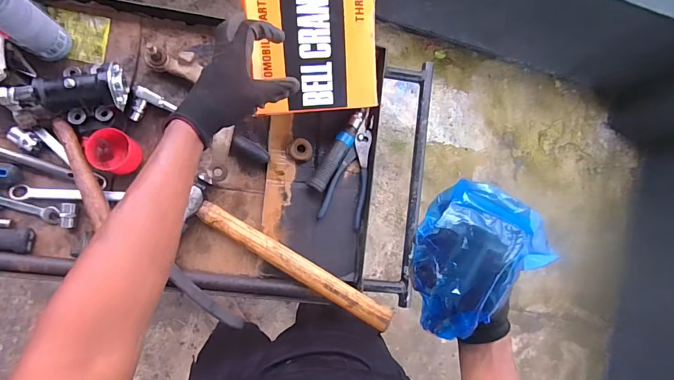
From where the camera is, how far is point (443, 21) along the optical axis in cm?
147.3

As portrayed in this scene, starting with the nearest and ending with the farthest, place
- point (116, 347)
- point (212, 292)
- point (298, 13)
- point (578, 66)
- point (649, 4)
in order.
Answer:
1. point (116, 347)
2. point (298, 13)
3. point (212, 292)
4. point (649, 4)
5. point (578, 66)

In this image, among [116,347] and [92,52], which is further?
[92,52]

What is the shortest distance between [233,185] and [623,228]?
69.70 inches

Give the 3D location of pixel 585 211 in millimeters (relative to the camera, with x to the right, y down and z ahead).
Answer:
(1115, 98, 1664)

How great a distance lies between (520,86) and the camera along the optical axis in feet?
5.146

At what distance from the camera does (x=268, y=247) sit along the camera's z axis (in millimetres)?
591

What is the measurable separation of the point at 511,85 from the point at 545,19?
0.276 metres

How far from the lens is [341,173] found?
25.66 inches

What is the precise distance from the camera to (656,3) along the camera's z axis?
1.173 m

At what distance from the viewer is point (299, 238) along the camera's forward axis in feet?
2.096

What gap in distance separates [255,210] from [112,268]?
1.079 ft

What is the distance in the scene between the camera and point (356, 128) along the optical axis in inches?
25.41

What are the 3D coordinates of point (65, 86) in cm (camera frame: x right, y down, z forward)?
(-39.5, -15.1, 53.9)

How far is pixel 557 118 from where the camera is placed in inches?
62.45

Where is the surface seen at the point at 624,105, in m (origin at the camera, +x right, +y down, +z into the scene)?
(1.178, -0.345, 1.519)

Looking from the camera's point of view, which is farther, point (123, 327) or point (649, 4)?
point (649, 4)

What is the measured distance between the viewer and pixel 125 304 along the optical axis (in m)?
0.311

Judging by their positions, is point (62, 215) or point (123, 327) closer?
point (123, 327)

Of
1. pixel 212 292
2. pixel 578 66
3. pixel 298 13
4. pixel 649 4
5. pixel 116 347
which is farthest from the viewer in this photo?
pixel 578 66

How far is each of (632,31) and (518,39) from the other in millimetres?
364

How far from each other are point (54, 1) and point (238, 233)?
1.580 feet

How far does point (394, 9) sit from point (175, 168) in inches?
55.34
